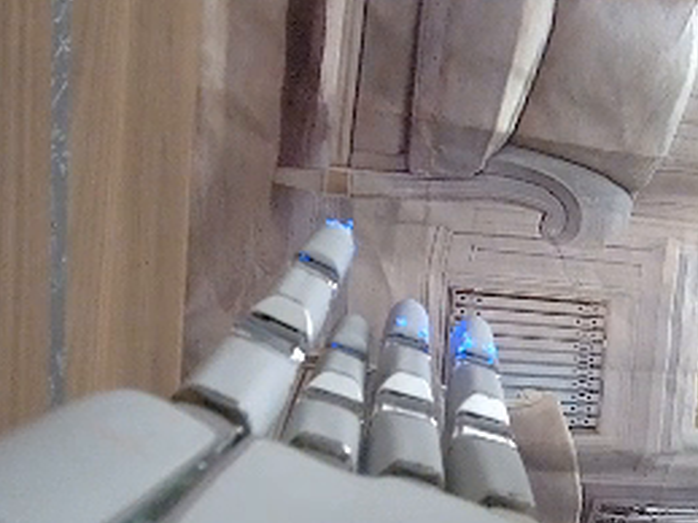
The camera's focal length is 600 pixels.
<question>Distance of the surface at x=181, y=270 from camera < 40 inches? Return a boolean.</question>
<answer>True</answer>
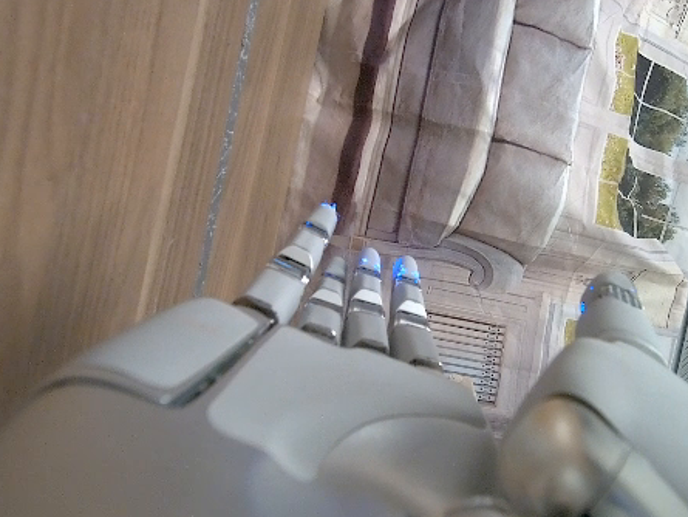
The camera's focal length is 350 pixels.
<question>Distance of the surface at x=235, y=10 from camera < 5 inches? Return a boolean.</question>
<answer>False</answer>
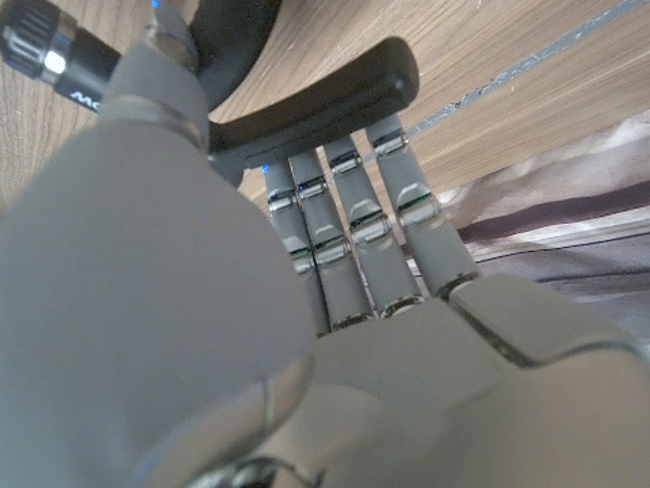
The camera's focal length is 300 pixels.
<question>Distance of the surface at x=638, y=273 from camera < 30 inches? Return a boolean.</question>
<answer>True</answer>
